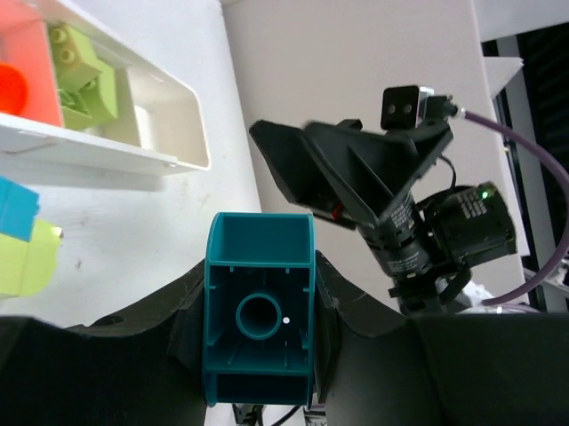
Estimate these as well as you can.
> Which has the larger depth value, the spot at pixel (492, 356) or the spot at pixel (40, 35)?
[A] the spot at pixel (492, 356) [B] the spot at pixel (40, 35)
B
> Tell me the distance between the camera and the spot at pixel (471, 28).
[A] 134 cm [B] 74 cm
B
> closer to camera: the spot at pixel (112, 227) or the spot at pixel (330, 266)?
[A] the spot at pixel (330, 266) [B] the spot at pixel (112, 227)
A
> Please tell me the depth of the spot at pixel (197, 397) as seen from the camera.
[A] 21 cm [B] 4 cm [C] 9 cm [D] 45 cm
C
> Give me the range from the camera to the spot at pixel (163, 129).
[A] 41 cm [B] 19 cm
A
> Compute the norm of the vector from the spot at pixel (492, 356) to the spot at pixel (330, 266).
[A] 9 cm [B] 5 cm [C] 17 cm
A
